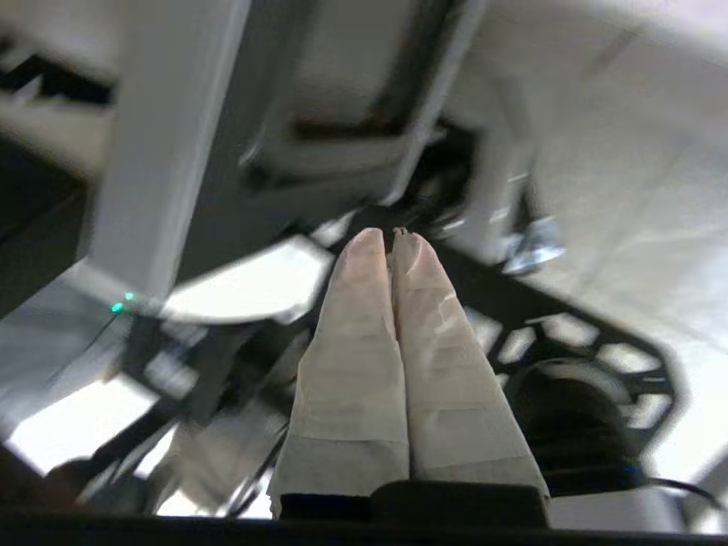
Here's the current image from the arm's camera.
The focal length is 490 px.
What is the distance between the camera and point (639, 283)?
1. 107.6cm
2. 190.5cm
1
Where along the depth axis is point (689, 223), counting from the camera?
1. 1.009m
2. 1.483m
1
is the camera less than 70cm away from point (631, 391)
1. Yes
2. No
1
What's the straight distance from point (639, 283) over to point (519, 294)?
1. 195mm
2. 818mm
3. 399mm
2
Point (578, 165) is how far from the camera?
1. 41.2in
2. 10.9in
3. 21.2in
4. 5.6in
1
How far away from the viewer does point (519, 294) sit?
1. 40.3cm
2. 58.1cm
1
